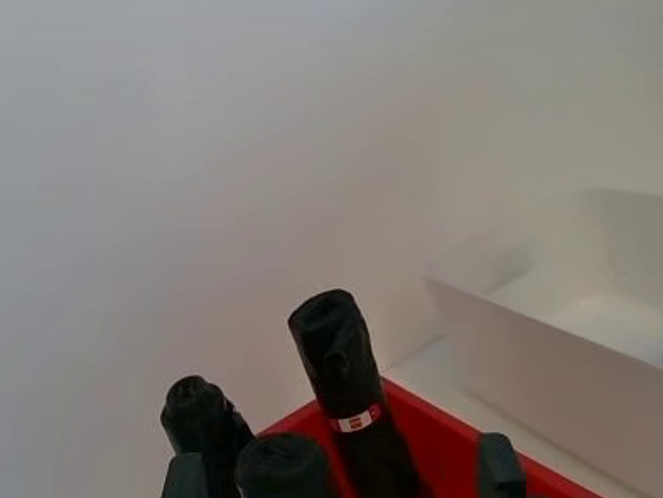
* **camera-to-pixel x=183, y=272 distance:** 52 centimeters
* **line length pixel x=0, y=200 to pixel x=618, y=448:** 43 centimeters
* **pixel x=581, y=64 range from camera:** 70 centimeters
* **pixel x=618, y=448 or pixel x=633, y=102 in front:** pixel x=618, y=448
* **pixel x=196, y=357 depth:** 54 centimeters
* **pixel x=0, y=200 z-depth:** 44 centimeters
